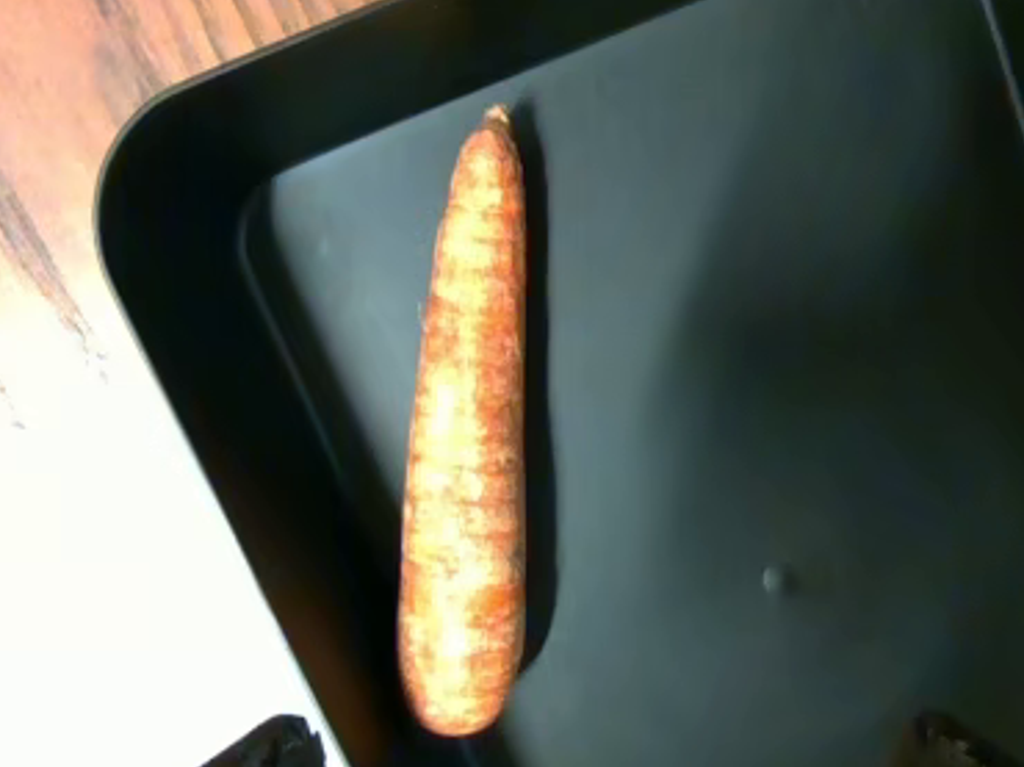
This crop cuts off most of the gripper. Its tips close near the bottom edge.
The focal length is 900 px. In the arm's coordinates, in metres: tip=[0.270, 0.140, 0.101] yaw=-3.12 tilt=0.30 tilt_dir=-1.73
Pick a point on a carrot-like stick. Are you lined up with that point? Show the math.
Carrot-like stick: pixel (460, 624)
Spot straight below the gripper: (566, 510)
Gap right in the image ≈ -0.022 m
Gap up in the image ≈ -0.018 m
Image right, in the arm's axes = (cos(yaw), sin(yaw)) = (cos(-3.12), sin(-3.12)) = (-1.000, -0.022)
Image up, in the arm's axes = (-sin(yaw), cos(yaw)) = (0.022, -1.000)
Move = gap right * image right + gap up * image up = -0.022 * (-1.000, -0.022) + (-0.018) * (0.022, -1.000) = (0.022, 0.018) m
Goal = tip + move = (0.270, 0.140) + (0.022, 0.018) = (0.292, 0.158) m
Length of the move = sqrt(0.022^2 + 0.018^2) = 0.028 m
Lined up (within 0.02 m)? 0.028 >= 0.02, so no
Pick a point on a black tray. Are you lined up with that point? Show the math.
Black tray: pixel (817, 397)
Spot straight below the gripper: (566, 510)
Gap right in the image ≈ 0.056 m
Gap up in the image ≈ 0.027 m
Image right, in the arm's axes = (cos(yaw), sin(yaw)) = (cos(-3.12), sin(-3.12)) = (-1.000, -0.022)
Image up, in the arm's axes = (-sin(yaw), cos(yaw)) = (0.022, -1.000)
Move = gap right * image right + gap up * image up = 0.056 * (-1.000, -0.022) + 0.027 * (0.022, -1.000) = (-0.055, -0.028) m
Goal = tip + move = (0.270, 0.140) + (-0.055, -0.028) = (0.215, 0.112) m
Length of the move = sqrt((-0.055)^2 + (-0.028)^2) = 0.062 m
Lined up (within 0.02 m)? 0.062 >= 0.02, so no
